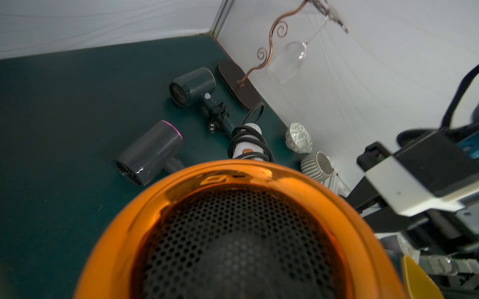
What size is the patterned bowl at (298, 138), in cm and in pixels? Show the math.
True size ≈ 11.7 cm
Edge pixels: (298, 123), (299, 153)
Size in pixels = sqrt((299 - 298)^2 + (153 - 123)^2) = 30 px
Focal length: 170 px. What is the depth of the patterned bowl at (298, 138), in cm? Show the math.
Depth = focal length * true size / size in pixels = 170 * 11.7 / 30 = 66.3 cm
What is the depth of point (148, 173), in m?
0.294
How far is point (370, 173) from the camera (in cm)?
13.6
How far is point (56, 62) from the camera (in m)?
0.347
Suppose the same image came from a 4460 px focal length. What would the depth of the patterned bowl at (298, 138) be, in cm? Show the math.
Depth = focal length * true size / size in pixels = 4460 * 11.7 / 30 = 1739.4 cm
